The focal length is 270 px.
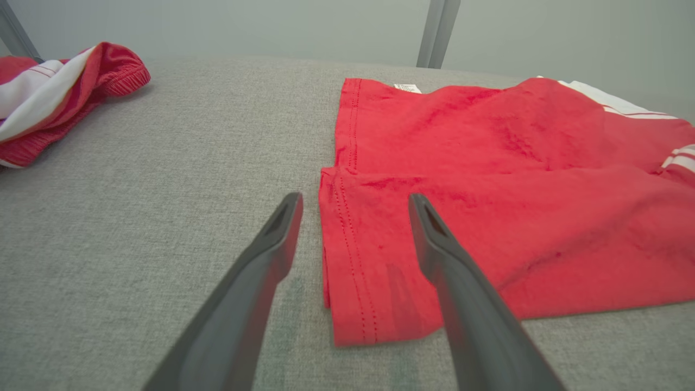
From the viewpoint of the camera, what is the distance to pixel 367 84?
25.2 cm

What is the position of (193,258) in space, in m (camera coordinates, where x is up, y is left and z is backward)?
(-0.037, 0.079, -0.136)

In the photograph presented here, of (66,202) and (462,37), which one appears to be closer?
(66,202)

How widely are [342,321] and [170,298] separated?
0.268ft

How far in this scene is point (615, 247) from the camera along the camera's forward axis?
0.147m

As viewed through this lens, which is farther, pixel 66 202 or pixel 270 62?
pixel 270 62

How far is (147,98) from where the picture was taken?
0.784ft

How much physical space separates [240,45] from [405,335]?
0.654 metres

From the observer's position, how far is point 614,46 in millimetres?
600

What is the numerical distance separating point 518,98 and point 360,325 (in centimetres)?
22.8

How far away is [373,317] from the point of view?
0.115m

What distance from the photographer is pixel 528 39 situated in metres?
0.593

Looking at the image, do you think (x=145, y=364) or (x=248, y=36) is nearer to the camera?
(x=145, y=364)

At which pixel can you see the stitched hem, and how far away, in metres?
(351, 261), 0.132 metres

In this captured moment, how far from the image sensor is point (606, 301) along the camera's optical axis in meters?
0.131

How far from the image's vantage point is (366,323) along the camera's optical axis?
4.47 inches

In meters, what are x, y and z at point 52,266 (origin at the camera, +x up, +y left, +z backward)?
(-0.041, 0.151, -0.128)

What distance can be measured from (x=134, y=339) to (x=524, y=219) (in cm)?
20.6
